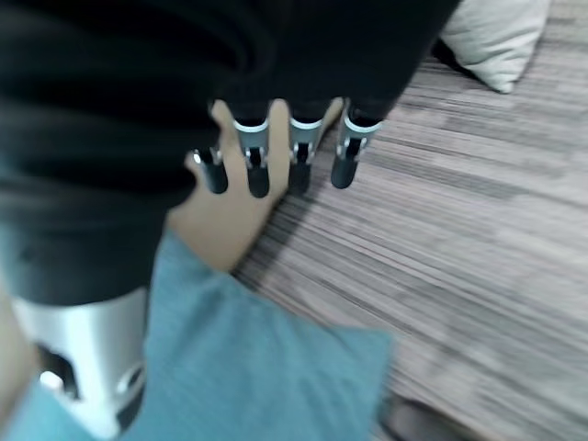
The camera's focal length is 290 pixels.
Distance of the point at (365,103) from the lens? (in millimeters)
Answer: 98 millimeters, roughly.
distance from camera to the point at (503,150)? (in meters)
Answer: Maybe 0.471 meters.
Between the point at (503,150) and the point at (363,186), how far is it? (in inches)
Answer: About 8.7 inches, straight-line.
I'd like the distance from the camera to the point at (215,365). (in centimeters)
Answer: It's 26.7 centimeters away.
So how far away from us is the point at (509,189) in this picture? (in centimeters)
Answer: Looks like 44.1 centimeters.
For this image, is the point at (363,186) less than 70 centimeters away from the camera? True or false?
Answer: true
